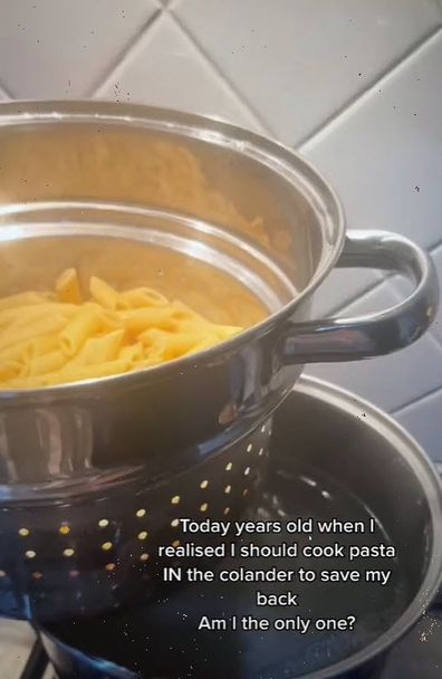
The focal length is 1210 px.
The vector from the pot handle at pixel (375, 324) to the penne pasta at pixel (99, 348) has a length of 206 mm.
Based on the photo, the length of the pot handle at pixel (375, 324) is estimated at 108 mm.
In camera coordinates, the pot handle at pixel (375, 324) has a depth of 734 mm.
